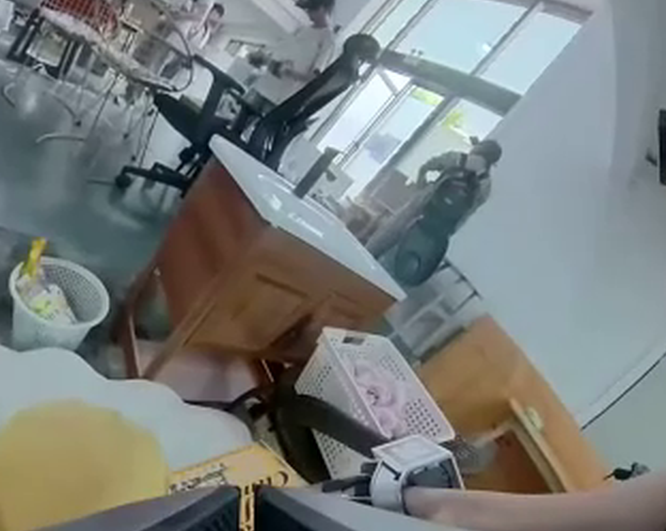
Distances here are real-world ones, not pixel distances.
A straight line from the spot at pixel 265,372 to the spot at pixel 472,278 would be 8 ft long.
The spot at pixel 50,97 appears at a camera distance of 5 ft.
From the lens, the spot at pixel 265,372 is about 4 ft away.
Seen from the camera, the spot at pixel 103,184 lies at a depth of 4 ft.
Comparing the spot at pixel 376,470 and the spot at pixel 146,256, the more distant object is the spot at pixel 146,256.
